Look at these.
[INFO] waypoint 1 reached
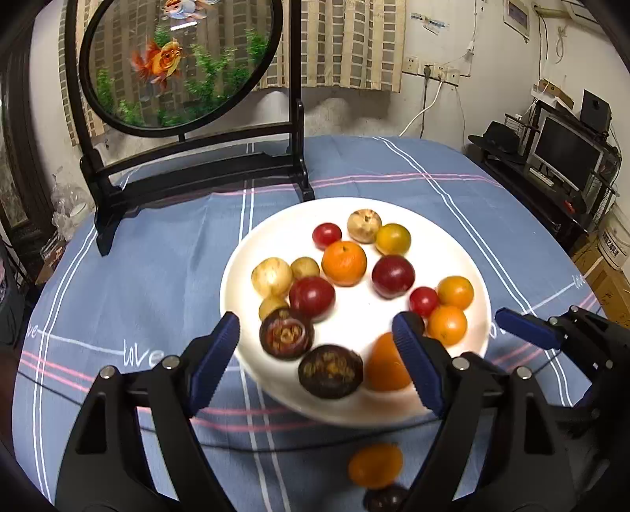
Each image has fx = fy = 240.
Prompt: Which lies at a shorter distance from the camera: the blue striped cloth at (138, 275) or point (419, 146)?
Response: The blue striped cloth at (138, 275).

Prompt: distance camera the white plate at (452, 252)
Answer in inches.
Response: 9.6 inches.

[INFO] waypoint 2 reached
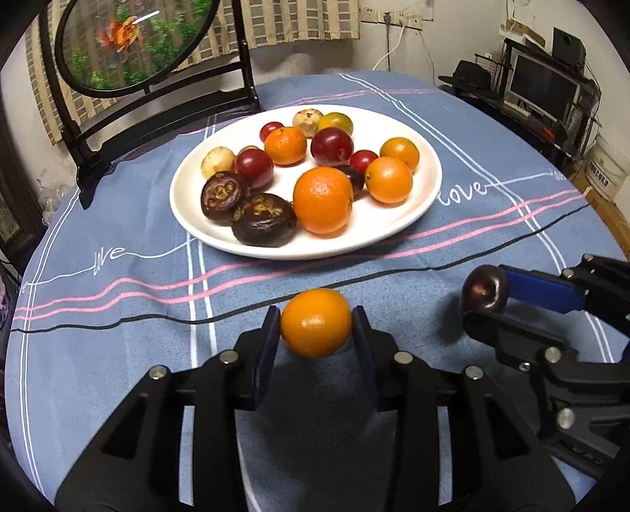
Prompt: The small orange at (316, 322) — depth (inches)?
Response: 4.2 inches.

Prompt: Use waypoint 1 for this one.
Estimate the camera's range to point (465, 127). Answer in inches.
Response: 38.2 inches.

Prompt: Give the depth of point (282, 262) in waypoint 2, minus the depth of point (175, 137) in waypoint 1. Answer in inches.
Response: -25.2 inches.

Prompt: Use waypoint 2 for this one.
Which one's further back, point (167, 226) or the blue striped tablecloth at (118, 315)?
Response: Point (167, 226).

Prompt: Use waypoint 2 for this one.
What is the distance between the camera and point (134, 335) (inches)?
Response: 5.0 inches.

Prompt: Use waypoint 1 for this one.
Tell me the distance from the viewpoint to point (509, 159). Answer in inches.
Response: 30.2 inches.

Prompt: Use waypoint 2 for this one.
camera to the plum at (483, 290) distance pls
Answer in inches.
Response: 3.6 inches.

